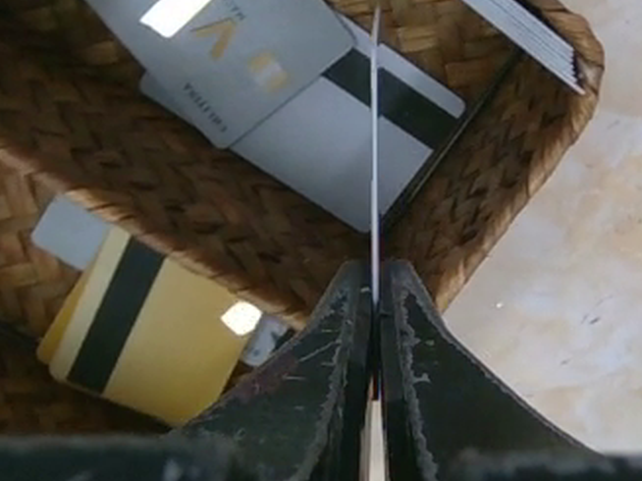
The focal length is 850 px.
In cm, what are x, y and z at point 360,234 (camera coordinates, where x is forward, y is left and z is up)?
(27.6, -1.3, 0.2)

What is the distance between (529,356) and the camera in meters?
0.299

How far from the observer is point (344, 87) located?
256mm

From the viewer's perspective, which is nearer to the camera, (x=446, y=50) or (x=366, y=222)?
(x=446, y=50)

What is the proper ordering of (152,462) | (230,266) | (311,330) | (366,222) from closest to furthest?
(152,462) → (311,330) → (230,266) → (366,222)

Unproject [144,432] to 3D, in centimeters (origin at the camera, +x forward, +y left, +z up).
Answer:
(29.5, 5.8, -6.3)

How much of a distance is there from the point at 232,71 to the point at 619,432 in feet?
0.628

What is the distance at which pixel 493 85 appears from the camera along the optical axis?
25.7 cm

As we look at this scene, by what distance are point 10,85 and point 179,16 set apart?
0.054 meters

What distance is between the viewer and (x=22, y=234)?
28.3 centimetres

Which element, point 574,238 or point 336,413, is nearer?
point 336,413

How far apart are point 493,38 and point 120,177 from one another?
118 mm

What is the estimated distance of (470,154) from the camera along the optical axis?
9.71 inches

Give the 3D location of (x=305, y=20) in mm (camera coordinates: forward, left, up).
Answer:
(247, 4, 65)

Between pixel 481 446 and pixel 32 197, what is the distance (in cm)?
23.1

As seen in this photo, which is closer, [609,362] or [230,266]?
[230,266]

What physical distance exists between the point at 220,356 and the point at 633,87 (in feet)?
0.522

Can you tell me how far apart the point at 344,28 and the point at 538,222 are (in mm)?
92

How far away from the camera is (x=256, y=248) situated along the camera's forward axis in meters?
0.222

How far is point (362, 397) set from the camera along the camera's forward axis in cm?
9.2

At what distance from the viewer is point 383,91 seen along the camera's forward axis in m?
0.257

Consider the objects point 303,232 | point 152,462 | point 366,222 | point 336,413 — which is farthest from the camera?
point 366,222

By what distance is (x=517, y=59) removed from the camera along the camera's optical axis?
0.833ft
